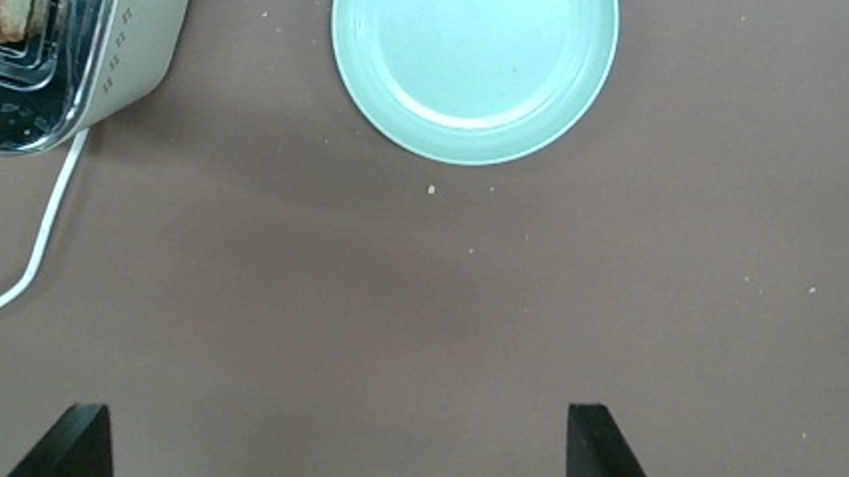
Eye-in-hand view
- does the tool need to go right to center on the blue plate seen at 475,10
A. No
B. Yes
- B. Yes
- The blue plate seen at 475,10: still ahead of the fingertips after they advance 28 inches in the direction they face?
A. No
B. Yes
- A. No
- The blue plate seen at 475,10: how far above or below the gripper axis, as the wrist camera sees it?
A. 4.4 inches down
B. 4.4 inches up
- B. 4.4 inches up
